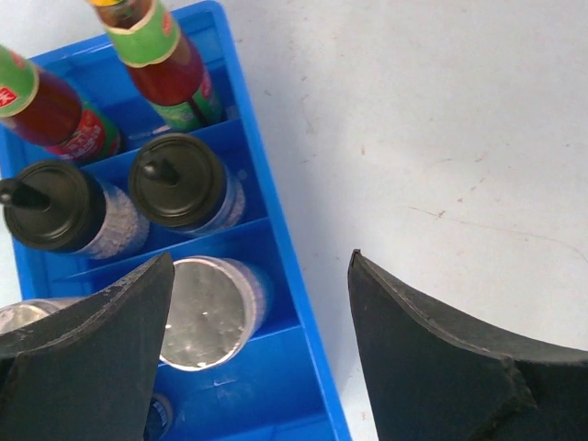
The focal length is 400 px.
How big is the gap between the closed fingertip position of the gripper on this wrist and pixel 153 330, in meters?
0.046

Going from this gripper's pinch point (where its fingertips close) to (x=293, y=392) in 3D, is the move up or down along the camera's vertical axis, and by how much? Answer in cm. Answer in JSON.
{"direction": "down", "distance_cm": 12.9}

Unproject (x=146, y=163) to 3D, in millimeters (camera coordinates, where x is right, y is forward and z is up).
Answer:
(-80, 209, 31)

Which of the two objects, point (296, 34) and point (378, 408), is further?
point (296, 34)

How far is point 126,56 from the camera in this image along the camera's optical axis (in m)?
0.232

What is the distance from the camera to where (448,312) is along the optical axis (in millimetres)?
96

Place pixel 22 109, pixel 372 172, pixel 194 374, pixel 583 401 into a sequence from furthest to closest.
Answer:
pixel 372 172 → pixel 194 374 → pixel 22 109 → pixel 583 401

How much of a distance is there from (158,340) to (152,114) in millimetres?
298

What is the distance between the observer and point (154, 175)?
0.213 metres

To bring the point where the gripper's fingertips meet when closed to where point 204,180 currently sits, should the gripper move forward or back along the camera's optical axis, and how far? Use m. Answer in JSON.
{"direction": "forward", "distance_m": 0.099}

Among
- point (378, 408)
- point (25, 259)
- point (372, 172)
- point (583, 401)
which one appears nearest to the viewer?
point (583, 401)

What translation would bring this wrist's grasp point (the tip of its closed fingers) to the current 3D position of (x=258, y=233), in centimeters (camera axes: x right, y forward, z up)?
(-1.8, 19.8, 0.5)

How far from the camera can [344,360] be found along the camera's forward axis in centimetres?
34.2

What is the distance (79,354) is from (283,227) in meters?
0.206

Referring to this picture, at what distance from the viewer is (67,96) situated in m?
0.270

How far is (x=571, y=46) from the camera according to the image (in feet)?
1.241

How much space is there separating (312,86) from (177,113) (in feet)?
0.460

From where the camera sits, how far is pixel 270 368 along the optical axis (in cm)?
33.7

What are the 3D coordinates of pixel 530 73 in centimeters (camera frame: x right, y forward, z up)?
(21.5, 37.6, 13.4)

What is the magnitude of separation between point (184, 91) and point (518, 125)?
294 mm

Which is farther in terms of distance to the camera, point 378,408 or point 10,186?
point 10,186

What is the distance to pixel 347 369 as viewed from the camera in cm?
34.1

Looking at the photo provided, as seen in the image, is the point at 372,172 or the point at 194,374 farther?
the point at 372,172

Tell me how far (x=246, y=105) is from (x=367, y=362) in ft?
0.701

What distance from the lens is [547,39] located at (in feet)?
1.246

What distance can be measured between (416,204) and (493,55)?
15.9 centimetres

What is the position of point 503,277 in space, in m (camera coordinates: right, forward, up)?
(0.177, 0.350, -0.049)
